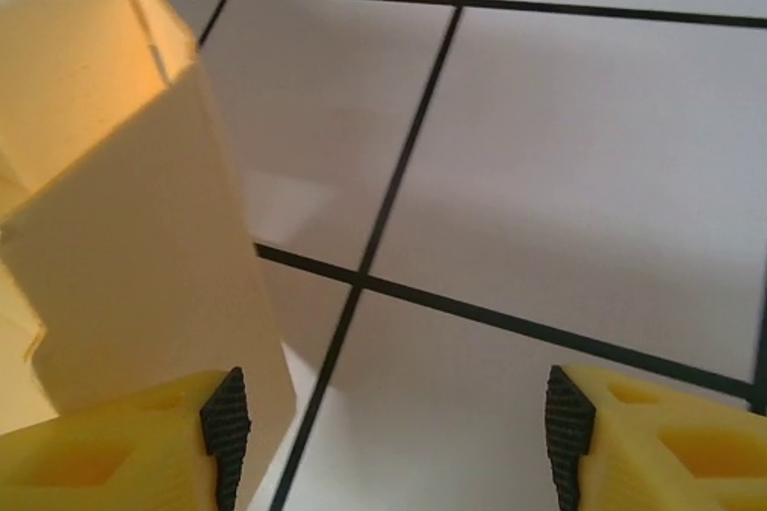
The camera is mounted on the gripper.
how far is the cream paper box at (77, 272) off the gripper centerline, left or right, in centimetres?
My estimate is 4.1cm left.
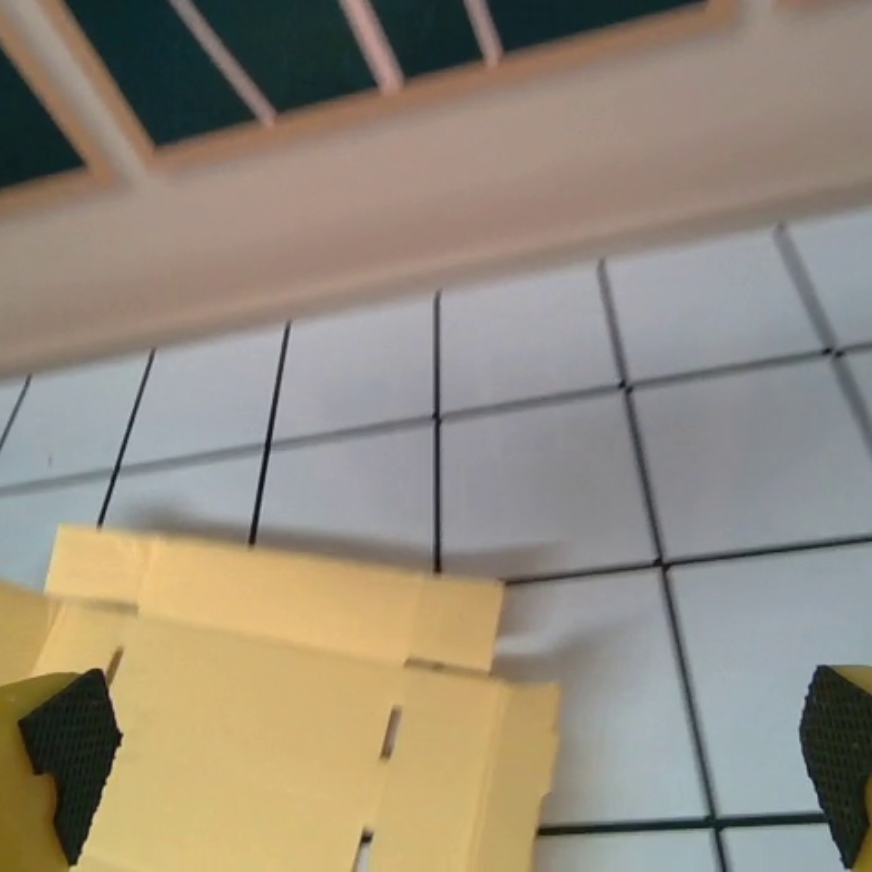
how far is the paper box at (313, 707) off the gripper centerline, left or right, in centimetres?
My estimate is 5.7cm left.
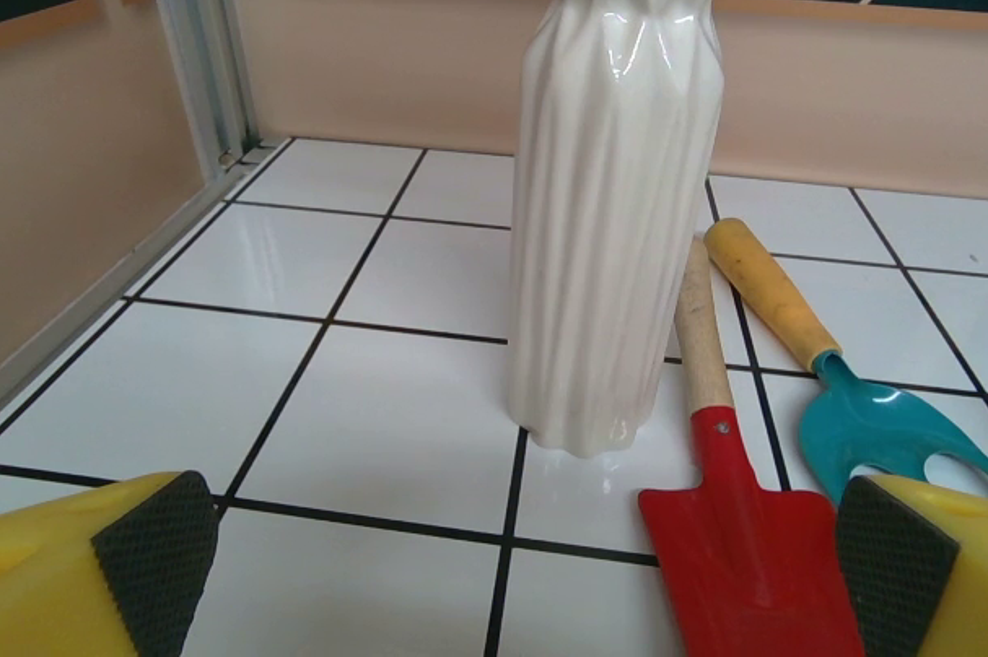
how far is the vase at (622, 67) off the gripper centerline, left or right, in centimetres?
My estimate is 2.5cm right.
